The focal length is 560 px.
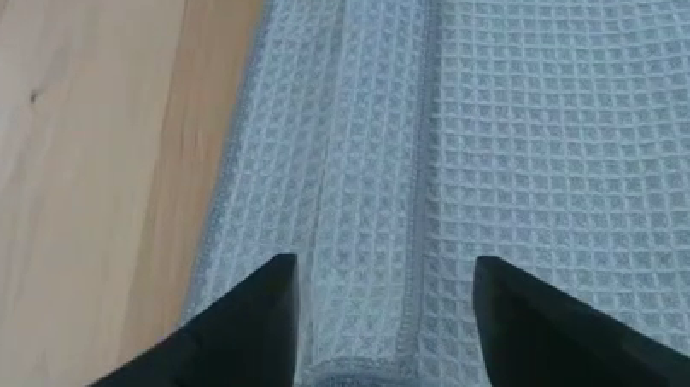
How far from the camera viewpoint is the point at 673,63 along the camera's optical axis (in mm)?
222

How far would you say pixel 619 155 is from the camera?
0.692 ft

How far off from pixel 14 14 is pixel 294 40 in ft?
0.47

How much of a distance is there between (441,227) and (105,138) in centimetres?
14.7

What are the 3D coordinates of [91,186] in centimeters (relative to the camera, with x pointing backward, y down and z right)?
(-23.0, -0.3, -10.6)

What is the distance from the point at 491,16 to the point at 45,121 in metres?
0.20

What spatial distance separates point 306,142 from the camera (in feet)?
0.74

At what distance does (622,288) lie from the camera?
191mm

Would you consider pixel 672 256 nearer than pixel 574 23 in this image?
Yes

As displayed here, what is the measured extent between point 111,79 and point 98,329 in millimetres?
112

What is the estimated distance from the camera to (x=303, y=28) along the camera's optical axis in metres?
0.25

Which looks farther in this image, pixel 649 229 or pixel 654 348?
pixel 649 229

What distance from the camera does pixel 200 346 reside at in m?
0.07

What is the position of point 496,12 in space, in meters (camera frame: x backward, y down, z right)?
(-0.241, -0.079, 0.066)

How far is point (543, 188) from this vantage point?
0.21 meters

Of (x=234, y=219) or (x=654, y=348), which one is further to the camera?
(x=234, y=219)

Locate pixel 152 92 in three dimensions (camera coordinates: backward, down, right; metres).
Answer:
(-0.245, -0.044, -0.085)

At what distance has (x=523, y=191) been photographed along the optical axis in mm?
209

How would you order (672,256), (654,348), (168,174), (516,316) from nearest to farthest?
(654,348)
(516,316)
(672,256)
(168,174)

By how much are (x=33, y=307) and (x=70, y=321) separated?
1.7 centimetres

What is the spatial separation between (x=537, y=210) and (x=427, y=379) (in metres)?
0.07

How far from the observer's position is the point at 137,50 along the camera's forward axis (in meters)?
0.25

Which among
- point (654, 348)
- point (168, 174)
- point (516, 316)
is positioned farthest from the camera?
point (168, 174)
